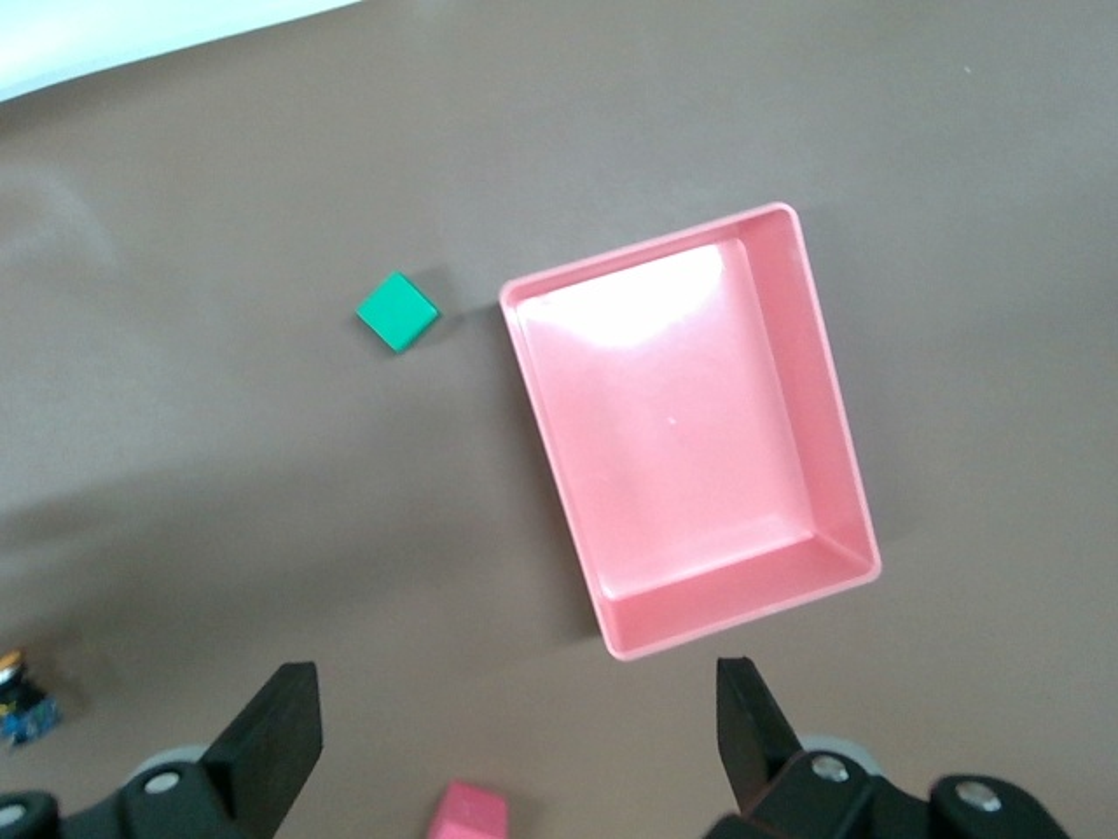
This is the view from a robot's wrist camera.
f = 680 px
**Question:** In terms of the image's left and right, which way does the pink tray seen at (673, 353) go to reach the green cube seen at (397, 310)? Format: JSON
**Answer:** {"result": "left"}

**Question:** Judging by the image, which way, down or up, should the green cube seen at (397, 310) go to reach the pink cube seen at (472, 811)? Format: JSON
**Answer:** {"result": "down"}

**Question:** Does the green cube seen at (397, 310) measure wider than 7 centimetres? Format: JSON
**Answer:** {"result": false}

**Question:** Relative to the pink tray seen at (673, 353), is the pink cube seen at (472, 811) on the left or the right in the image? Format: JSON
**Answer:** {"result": "left"}

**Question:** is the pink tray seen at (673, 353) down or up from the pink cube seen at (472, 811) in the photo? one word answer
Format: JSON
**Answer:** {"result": "up"}

